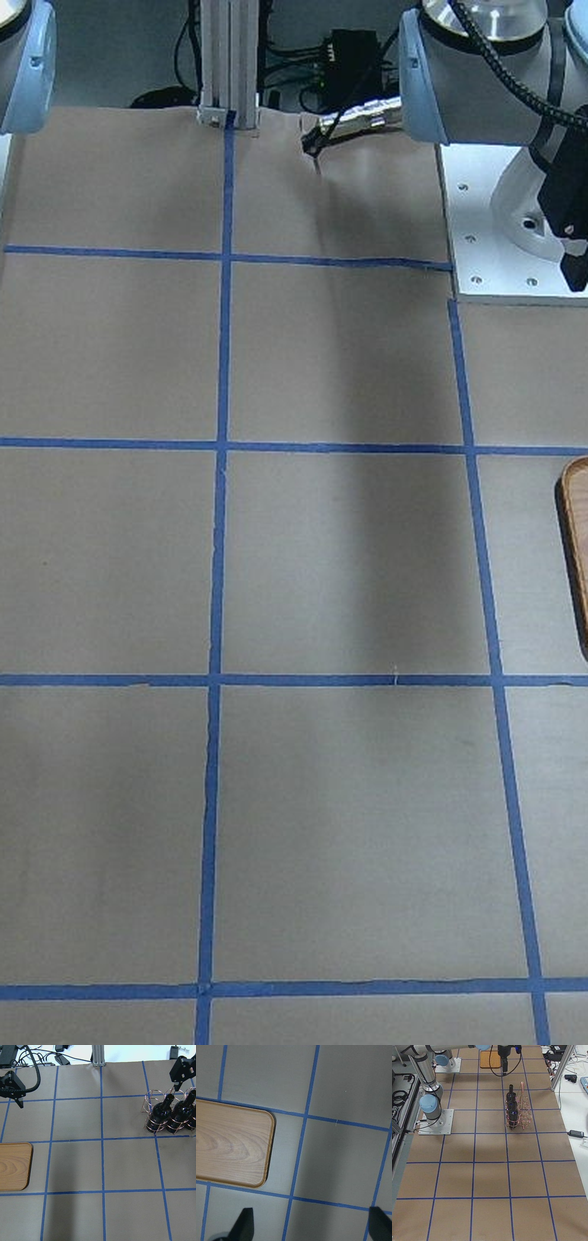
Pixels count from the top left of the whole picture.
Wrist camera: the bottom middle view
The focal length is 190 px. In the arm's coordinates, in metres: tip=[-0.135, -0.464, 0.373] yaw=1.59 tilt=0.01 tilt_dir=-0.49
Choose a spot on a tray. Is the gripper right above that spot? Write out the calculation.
Tray: pixel (216, 1140)
Going straight down, the gripper lands at: (300, 1148)
Gap right in the image ≈ -0.235 m
Gap up in the image ≈ 0.027 m
Image right, in the arm's axes = (cos(yaw), sin(yaw)) = (cos(1.59), sin(1.59)) = (-0.019, 1.000)
Image up, in the arm's axes = (-sin(yaw), cos(yaw)) = (-1.000, -0.019)
Move = gap right × image right + gap up × image up = -0.235 × (-0.019, 1.000) + 0.027 × (-1.000, -0.019) = (-0.023, -0.236) m
Goal = tip + move = (-0.135, -0.464) + (-0.023, -0.236) = (-0.158, -0.700) m
Distance to move = √((-0.023)² + (-0.236)²) = 0.237 m
Lined up (within 0.02 m)? 0.237 ≥ 0.02, so no
